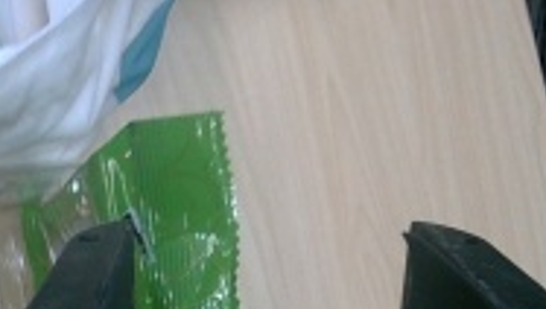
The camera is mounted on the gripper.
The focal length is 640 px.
(1) I need to know if point (413, 51) is closer than 0.59 m to the camera.
Solution: Yes
(2) What's the depth of the packet near (188, 304) in this frame?
Solution: Around 0.140 m
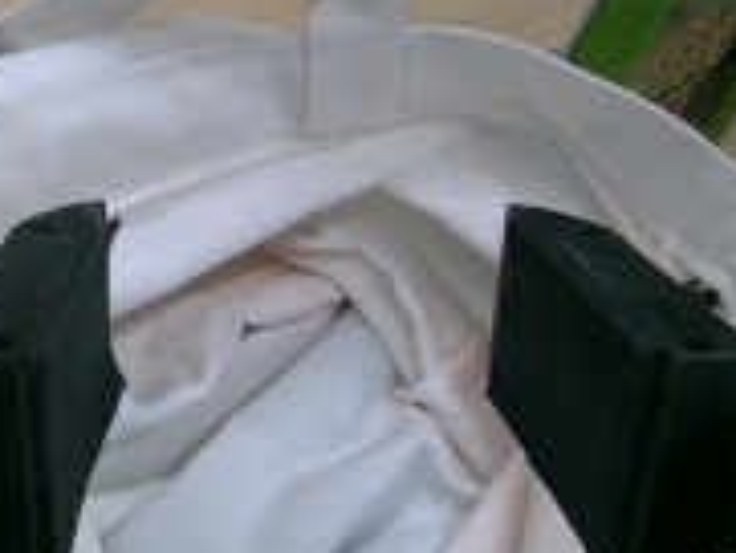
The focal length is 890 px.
(3) I need to know if point (705, 172) is closer than 0.14 m to the camera.
Solution: No
(4) What's the depth of point (315, 38) in this frame?
Solution: Around 0.209 m
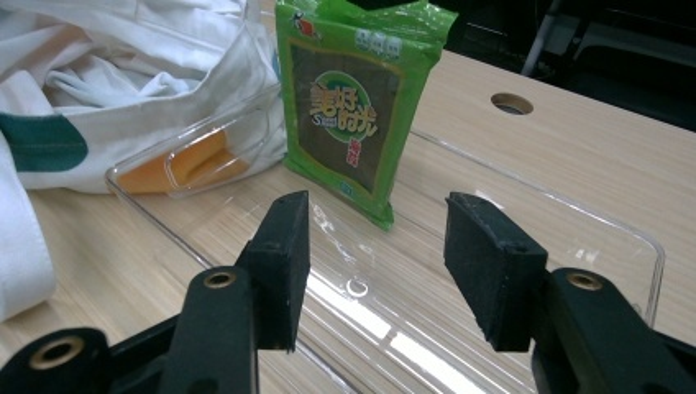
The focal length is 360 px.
(5) I need to know if the bag near (41, 142) is closer than 0.09 m to the camera.
Solution: No
(6) What's the depth of the packet near (361, 105) in this frame?
Solution: Around 0.225 m
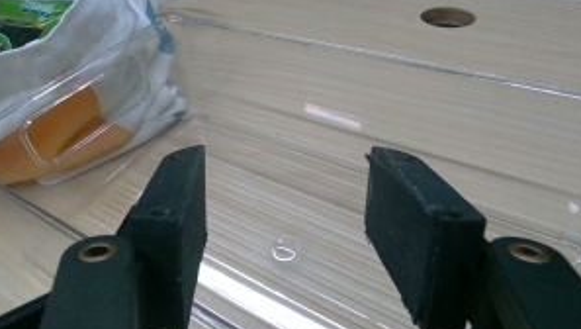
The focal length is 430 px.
(7) I need to know if point (337, 306) is closer than 0.4 m to the camera.
Solution: Yes
(8) What's the depth of the bag near (34, 55) in this frame?
Solution: Around 0.197 m
